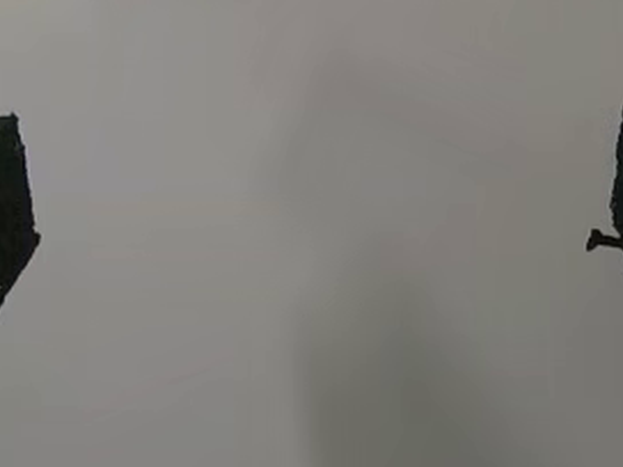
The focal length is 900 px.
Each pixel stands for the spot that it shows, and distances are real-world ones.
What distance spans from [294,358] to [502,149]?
5.9 cm

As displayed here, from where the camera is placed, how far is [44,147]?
22.4 cm

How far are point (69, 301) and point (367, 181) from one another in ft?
0.24

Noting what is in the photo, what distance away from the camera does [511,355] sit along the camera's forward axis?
167 mm

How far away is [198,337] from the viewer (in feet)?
0.64

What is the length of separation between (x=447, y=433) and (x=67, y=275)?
0.312 feet

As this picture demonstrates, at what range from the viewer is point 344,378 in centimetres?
17.9

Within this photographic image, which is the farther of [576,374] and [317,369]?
[317,369]

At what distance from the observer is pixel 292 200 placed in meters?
0.19

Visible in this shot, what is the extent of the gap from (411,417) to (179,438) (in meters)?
0.05

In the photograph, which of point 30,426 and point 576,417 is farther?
point 30,426

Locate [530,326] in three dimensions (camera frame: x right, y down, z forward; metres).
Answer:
(0.041, 0.017, 0.167)

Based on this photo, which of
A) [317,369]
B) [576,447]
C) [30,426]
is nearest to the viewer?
[576,447]

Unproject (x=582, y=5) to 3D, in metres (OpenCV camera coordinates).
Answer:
(0.056, -0.047, 0.180)

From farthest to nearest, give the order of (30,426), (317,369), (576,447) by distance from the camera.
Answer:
(30,426), (317,369), (576,447)

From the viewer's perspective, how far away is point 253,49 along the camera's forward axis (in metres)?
0.21

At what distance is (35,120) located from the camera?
22.8 cm

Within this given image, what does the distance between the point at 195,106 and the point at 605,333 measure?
10.5 cm

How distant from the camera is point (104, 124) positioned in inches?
8.62

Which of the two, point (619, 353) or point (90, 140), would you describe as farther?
point (90, 140)

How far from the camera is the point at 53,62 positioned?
0.23 metres

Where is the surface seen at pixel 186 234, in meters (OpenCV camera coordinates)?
(-0.027, 0.000, 0.202)

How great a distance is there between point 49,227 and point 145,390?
48 millimetres
